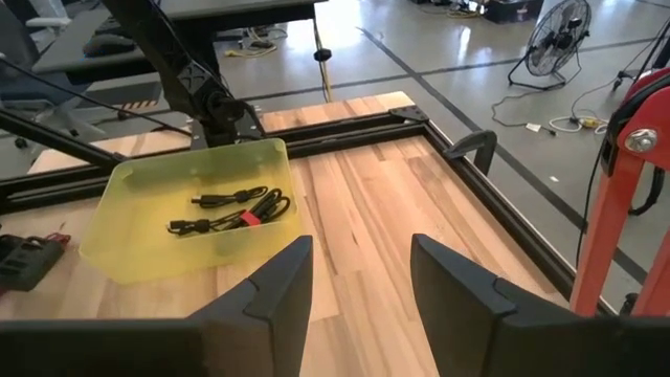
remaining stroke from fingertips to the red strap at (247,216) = 12.8 in
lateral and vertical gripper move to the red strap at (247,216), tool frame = left by 5.0 in, then down by 5.5 in
